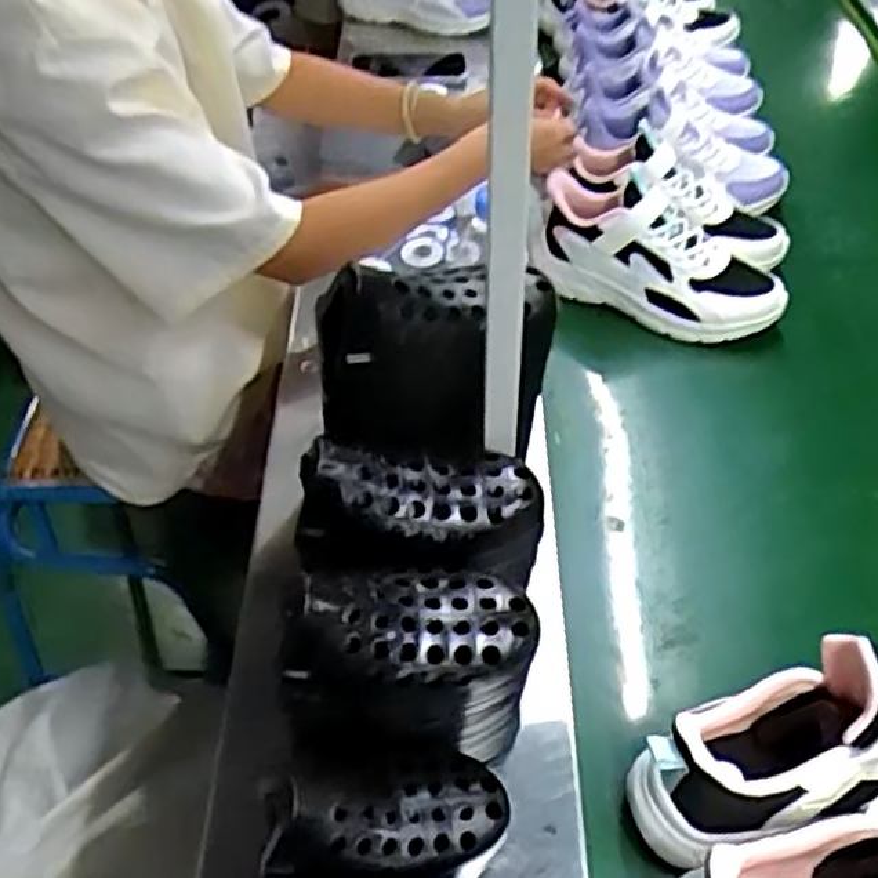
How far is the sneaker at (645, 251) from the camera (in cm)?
96.3
